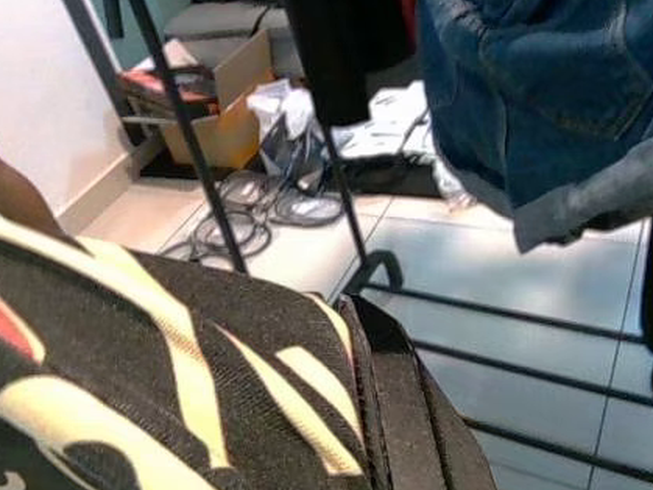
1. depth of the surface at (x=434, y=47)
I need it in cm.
It's roughly 58.3 centimetres from the lens.
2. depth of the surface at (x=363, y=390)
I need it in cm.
It's roughly 8.1 centimetres from the lens.
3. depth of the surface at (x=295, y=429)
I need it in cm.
It's roughly 7.5 centimetres from the lens.
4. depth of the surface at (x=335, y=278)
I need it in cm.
It's roughly 146.5 centimetres from the lens.
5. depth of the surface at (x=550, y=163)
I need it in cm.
It's roughly 47.4 centimetres from the lens.
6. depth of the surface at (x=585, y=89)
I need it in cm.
It's roughly 41.1 centimetres from the lens.
